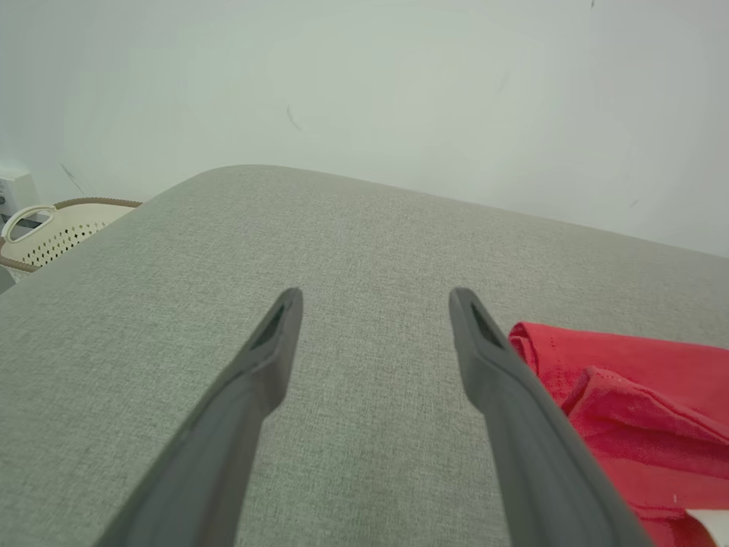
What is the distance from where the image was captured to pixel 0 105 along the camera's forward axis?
642mm

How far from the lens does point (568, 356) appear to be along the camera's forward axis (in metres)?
0.204

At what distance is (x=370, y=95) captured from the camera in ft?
1.800

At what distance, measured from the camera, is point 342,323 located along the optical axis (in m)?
0.228

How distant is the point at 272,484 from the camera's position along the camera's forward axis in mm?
158

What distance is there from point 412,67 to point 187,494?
22.71 inches

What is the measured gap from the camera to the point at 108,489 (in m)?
0.151

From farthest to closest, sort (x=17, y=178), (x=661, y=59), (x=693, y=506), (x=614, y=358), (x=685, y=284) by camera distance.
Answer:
(x=17, y=178), (x=661, y=59), (x=685, y=284), (x=614, y=358), (x=693, y=506)

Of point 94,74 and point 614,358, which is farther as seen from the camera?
point 94,74

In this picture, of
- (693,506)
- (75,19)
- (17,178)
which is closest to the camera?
(693,506)

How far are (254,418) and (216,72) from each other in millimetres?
630

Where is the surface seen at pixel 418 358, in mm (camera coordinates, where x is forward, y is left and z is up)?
(212, -31, -48)

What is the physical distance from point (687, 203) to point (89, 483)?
2.511ft

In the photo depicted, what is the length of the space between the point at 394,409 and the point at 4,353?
21.3cm

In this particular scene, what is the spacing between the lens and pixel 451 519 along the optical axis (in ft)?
0.504

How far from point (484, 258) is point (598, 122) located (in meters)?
0.382

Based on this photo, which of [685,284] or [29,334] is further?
[685,284]

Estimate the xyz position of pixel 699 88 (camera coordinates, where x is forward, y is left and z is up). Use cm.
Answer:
(47.6, -46.1, 25.5)

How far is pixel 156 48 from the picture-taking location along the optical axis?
0.557 m

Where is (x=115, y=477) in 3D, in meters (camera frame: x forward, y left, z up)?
(0.154, 0.105, -0.086)

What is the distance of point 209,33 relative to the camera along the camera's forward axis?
1.761 ft

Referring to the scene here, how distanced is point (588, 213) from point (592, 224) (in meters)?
0.023
